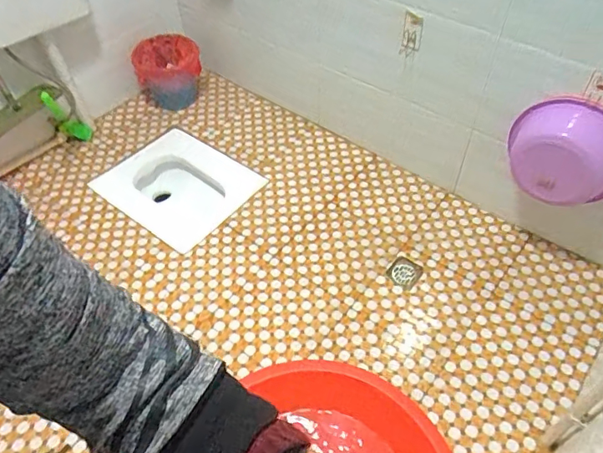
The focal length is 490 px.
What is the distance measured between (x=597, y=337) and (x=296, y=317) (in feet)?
2.67

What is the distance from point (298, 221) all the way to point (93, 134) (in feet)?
3.02

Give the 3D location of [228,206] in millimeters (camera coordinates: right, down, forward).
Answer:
(-273, -73, 1831)

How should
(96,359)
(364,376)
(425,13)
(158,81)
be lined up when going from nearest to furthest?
1. (96,359)
2. (364,376)
3. (425,13)
4. (158,81)

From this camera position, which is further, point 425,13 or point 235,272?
point 235,272

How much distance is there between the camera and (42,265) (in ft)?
0.89

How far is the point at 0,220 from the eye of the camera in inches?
10.01

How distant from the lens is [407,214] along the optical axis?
1.66 m

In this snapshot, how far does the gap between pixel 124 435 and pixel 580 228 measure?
1.49 metres

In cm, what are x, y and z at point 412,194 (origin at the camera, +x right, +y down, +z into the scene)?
(38.7, -11.2, 171.6)

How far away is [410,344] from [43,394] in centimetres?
116.5

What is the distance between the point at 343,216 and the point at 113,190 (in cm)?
85.9

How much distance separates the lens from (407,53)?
1.48 m

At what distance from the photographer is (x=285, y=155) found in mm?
1850

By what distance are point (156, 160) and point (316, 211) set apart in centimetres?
70.9

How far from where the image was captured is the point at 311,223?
5.414 feet

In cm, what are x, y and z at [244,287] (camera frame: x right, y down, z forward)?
(-17.2, 18.2, 147.9)

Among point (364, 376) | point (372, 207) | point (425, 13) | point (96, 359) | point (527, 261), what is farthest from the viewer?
point (372, 207)

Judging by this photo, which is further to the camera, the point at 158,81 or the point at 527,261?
the point at 158,81

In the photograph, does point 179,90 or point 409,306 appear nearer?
point 409,306

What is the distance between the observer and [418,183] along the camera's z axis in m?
1.75

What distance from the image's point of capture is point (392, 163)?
5.941 feet

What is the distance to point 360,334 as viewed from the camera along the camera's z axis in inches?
54.21
